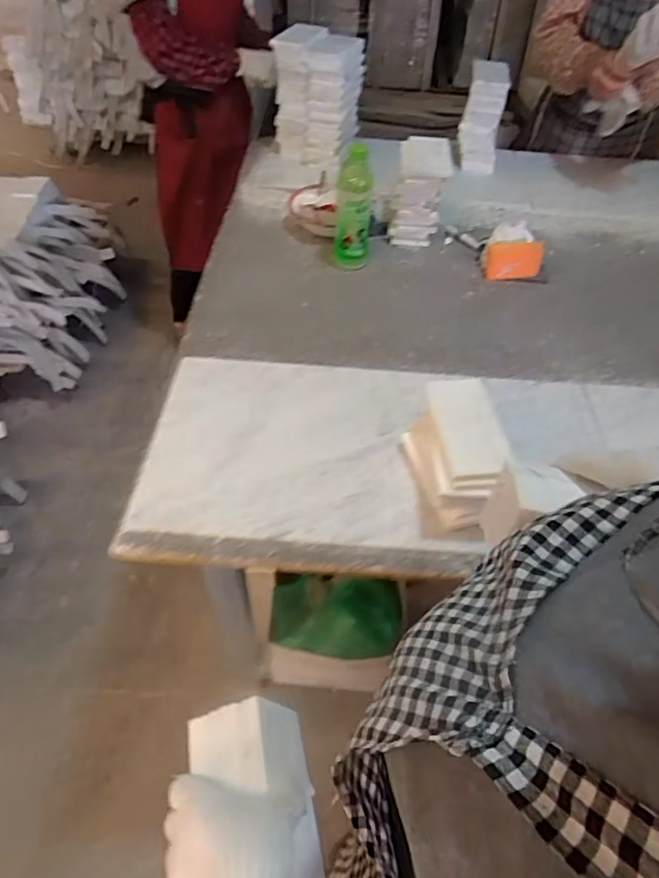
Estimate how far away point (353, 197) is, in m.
0.92
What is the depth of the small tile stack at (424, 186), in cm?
106.7
